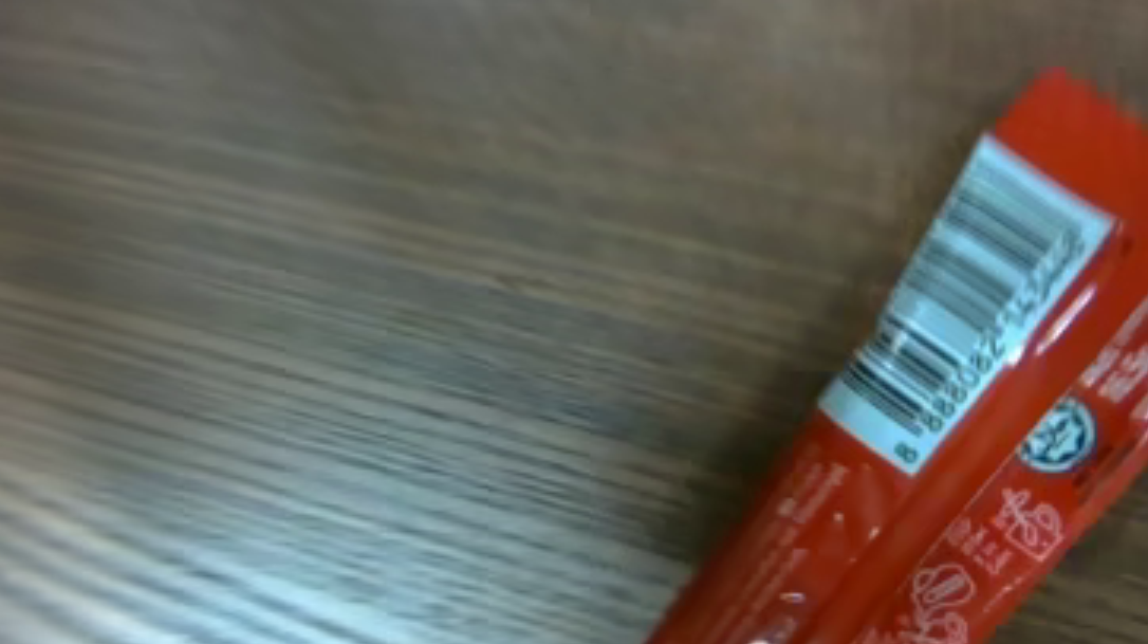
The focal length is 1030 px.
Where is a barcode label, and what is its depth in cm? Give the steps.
Pixel: (1016, 233)
Edges: (873, 445), (1049, 181)
Size in pixels = √((1049 − 873)² + (445 − 181)²) = 317 px
True size ≈ 3.3 cm
Distance = focal length × true size ÷ size in pixels = 1030 × 3.3 ÷ 317 = 10.7 cm
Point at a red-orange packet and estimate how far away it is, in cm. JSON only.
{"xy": [1108, 277], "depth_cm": 10.4}
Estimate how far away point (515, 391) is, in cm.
13.2
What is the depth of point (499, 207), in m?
0.129
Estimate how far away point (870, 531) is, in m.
0.111
